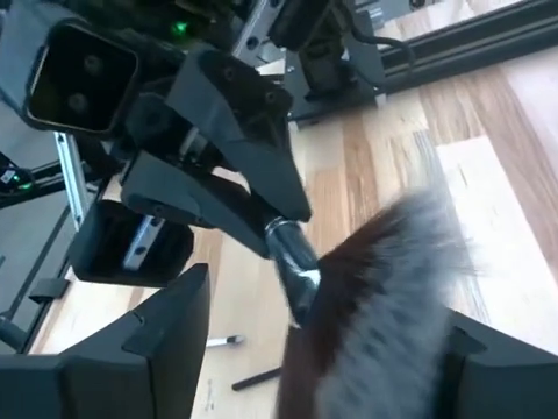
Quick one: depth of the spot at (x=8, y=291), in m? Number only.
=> 0.481
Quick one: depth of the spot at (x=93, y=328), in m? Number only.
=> 0.377
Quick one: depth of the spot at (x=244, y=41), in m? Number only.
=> 0.185
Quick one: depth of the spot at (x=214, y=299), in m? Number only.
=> 0.348
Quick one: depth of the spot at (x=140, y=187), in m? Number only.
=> 0.156
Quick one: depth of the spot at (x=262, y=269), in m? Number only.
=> 0.351
